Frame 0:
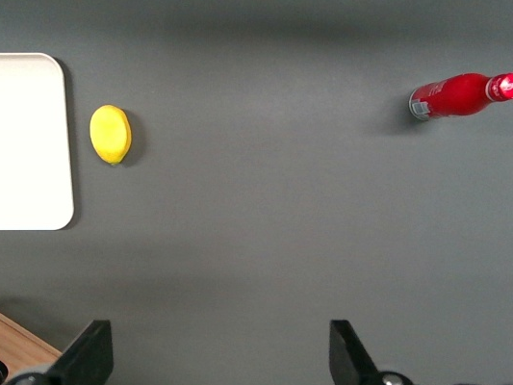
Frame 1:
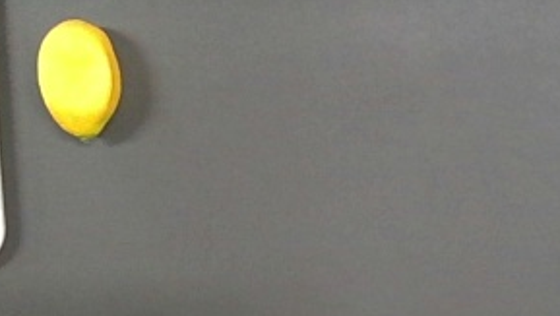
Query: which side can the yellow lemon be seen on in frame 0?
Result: left
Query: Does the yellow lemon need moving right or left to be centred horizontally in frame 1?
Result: right
